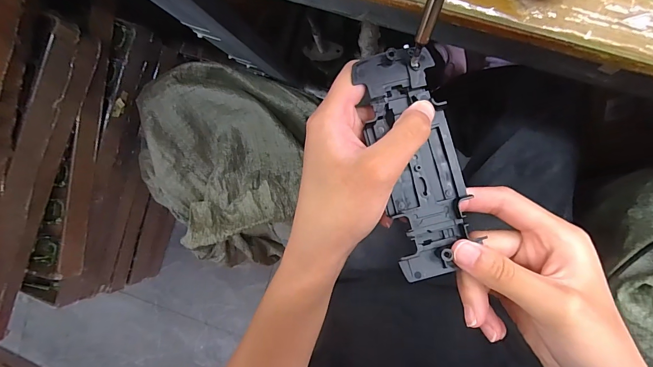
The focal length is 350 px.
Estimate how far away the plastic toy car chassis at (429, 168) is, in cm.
19.5
